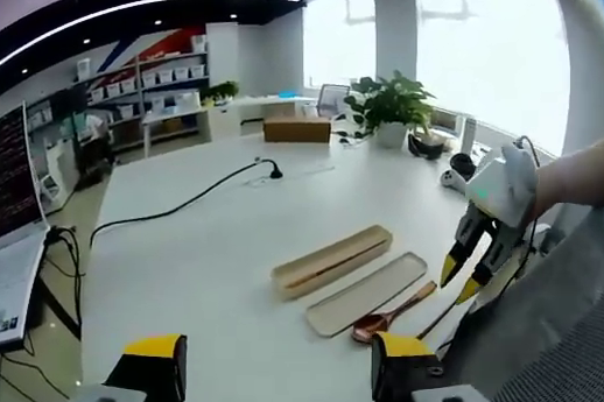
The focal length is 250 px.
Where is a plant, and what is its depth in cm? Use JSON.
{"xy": [394, 99], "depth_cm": 87.8}
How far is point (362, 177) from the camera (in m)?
0.69
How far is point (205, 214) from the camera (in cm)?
54.6
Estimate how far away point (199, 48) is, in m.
4.05
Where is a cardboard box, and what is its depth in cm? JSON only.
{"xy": [280, 128], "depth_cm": 101.0}
